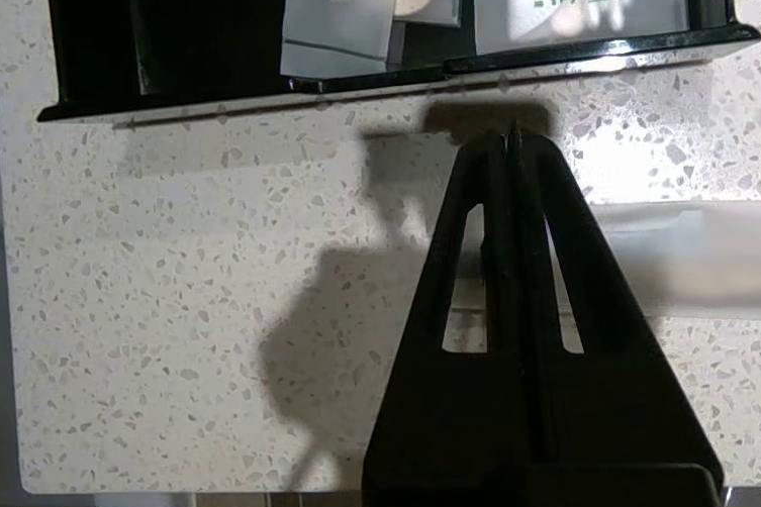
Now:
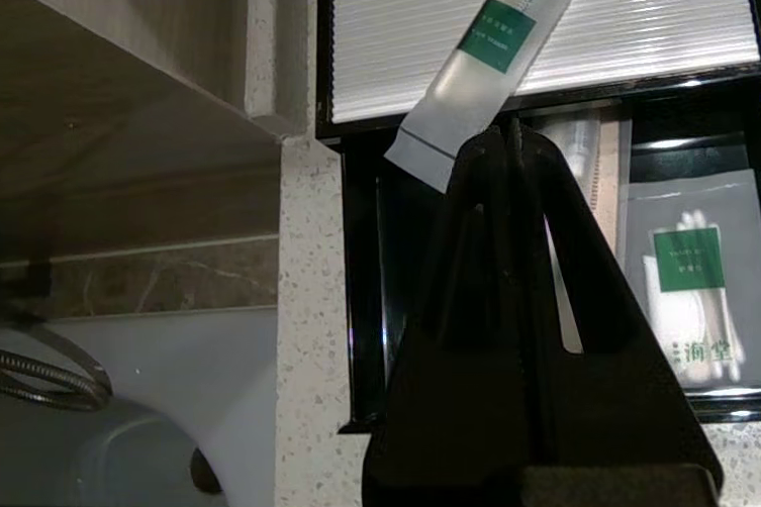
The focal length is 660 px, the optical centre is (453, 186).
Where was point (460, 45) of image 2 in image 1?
out of view
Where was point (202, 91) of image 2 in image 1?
out of view
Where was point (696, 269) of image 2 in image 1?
out of view
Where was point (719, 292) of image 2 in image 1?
out of view
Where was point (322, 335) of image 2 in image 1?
hidden
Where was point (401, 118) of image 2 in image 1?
out of view
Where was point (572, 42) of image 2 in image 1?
out of view
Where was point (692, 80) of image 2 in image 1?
out of view
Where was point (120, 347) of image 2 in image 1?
out of view
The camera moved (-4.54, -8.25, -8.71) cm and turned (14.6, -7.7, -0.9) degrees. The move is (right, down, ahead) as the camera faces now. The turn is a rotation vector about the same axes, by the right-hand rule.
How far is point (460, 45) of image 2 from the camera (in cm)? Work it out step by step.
In image 1: out of view, so can't triangulate
Estimated depth ≈ 30.0 cm
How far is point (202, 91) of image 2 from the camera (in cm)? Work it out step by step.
In image 1: out of view, so can't triangulate
Estimated depth ≈ 32.9 cm
